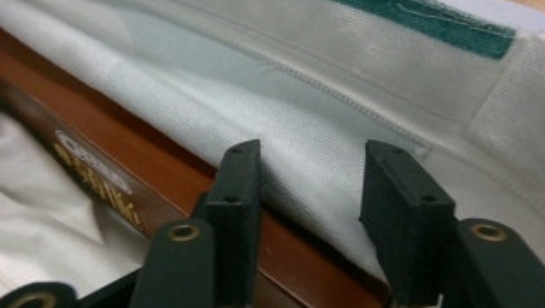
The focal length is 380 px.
Of the point at <83, 203> and the point at <309, 260>, which sits deeper in the scene?

The point at <83, 203>.

which one is more distant the point at <478, 248> or the point at <69, 250>

The point at <69, 250>.

Give an estimate of the distance between the point at <140, 73> and the point at <306, 252>. I need it in meters.

0.081 m.

What's the distance to the point at <140, 73> from the camera position (meters)?

0.127 m.

Measure the point at <309, 260> to the point at <533, 80>, straight line. I need it in meters.

0.070 m.

Give me the range from the camera to the point at <306, 252>. I need it in meters.

0.093 m.

Are the camera and the point at <533, 80> separated by more than 0.06 m? True or false?

True.

Measure how far the point at <83, 203> and the point at <478, 248> are from each other. I need it in meters.

0.153 m.

